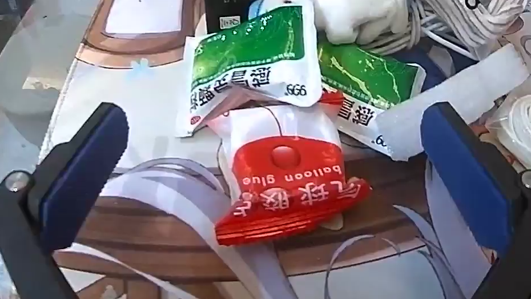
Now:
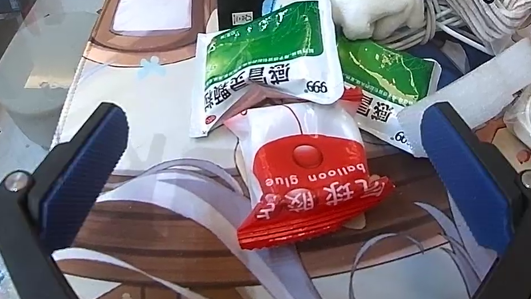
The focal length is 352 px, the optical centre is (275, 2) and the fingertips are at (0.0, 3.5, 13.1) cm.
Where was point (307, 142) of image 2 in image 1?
[286, 143]
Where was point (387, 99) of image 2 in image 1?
[369, 102]
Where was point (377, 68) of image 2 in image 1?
[359, 72]
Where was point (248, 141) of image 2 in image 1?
[229, 142]
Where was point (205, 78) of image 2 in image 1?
[191, 79]
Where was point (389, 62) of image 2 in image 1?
[371, 66]
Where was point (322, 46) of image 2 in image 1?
[303, 50]
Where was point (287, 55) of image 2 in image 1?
[269, 59]
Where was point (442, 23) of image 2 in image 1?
[427, 29]
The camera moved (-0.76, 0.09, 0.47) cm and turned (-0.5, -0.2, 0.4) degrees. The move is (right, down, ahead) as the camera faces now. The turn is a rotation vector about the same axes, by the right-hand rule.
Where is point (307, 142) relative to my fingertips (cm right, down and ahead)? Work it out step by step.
In image 1: (286, 143)
Lens distortion: too large to triangulate
Depth by eye ≈ 12.9 cm
Right of the camera ≈ 1.2 cm
Down from the camera ≈ 5.4 cm
From the fingertips = (right, down, depth) - fingertips = (1.2, 5.4, 12.9) - (0.0, 3.5, 13.1) = (1.2, 1.9, -0.2) cm
Would closing now pinch that exact spot? no
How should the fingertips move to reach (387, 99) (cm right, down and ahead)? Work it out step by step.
In image 1: (369, 102)
Lens distortion: too large to triangulate
Depth by eye ≈ 16.2 cm
Right of the camera ≈ 5.5 cm
Down from the camera ≈ 4.7 cm
From the fingertips = (right, down, depth) - fingertips = (5.5, 4.7, 16.2) - (0.0, 3.5, 13.1) = (5.5, 1.2, 3.1) cm
Would closing now pinch that exact spot? no
